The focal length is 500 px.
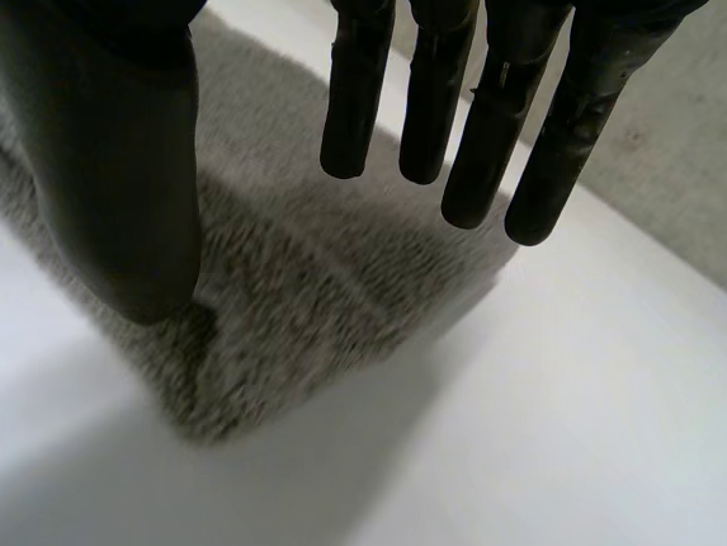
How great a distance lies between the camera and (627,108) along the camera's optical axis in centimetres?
56.7

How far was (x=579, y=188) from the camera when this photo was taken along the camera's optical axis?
1.958 ft

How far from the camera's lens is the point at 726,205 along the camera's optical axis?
541 mm

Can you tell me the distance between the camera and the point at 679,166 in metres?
0.555

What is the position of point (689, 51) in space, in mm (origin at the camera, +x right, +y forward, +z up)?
(341, 524, 232)

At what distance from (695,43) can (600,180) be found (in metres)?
0.163

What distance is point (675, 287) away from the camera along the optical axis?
0.495 metres

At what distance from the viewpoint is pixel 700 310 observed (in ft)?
1.563

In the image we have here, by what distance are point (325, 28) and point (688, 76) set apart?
1.363ft

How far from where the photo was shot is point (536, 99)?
2.010ft

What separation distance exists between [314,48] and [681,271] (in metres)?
0.473

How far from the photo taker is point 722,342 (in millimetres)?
436

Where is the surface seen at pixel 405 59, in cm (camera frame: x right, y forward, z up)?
(5.7, 68.1, 29.1)

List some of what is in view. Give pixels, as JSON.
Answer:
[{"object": "towel", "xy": [314, 297]}]
